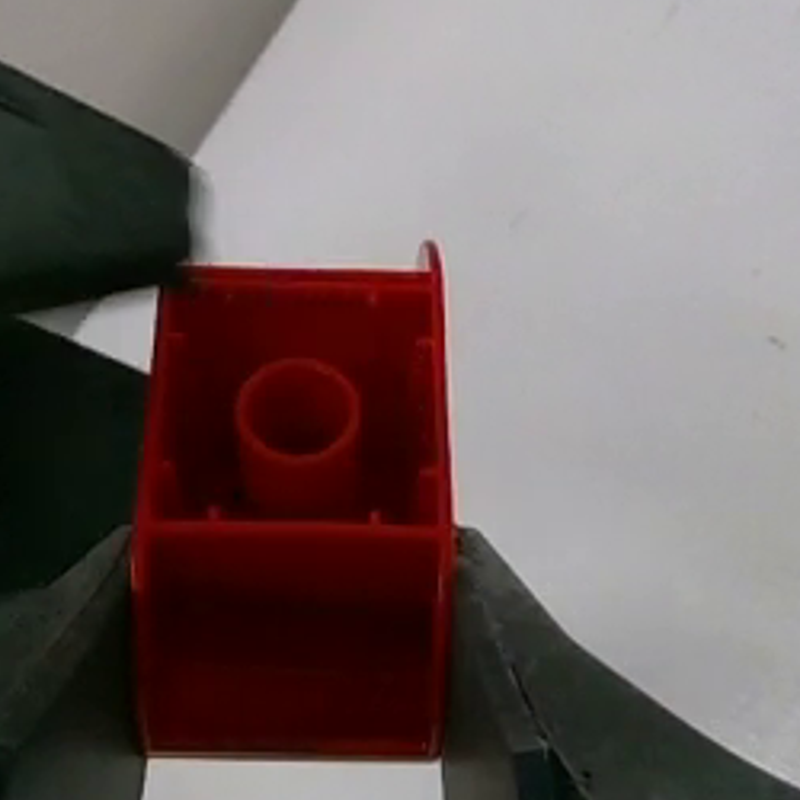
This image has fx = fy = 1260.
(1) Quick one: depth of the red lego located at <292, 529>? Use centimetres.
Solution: 12.5 centimetres, roughly.
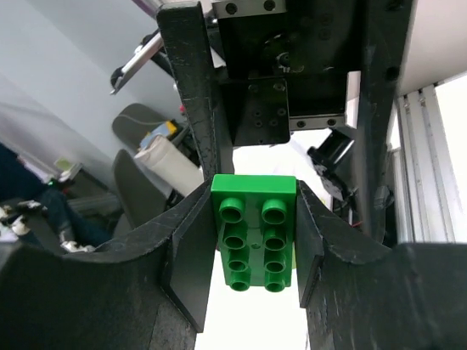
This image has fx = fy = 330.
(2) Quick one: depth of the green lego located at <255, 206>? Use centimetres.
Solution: 12.3 centimetres, roughly.
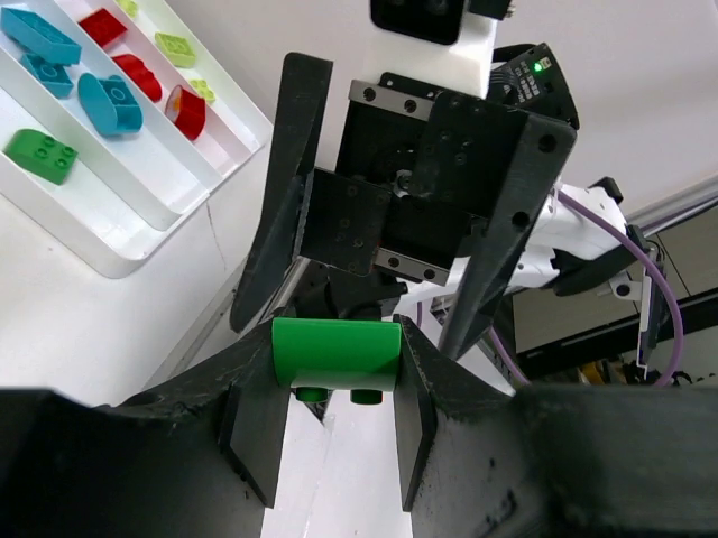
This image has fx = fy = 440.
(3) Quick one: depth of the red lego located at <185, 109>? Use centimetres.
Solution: 50.4 centimetres, roughly.
